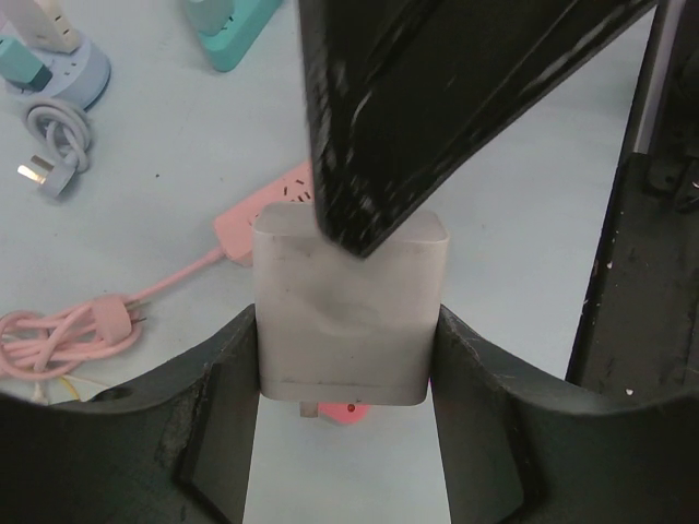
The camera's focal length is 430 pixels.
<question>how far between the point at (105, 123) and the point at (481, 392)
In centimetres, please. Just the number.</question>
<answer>49.2</answer>
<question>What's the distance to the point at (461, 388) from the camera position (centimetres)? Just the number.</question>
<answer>10.1</answer>
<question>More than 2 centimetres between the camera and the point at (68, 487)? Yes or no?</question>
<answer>yes</answer>
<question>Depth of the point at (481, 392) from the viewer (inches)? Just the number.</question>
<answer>3.4</answer>
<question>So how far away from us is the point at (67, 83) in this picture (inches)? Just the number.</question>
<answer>16.8</answer>
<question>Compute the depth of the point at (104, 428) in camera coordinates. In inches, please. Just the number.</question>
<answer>2.1</answer>
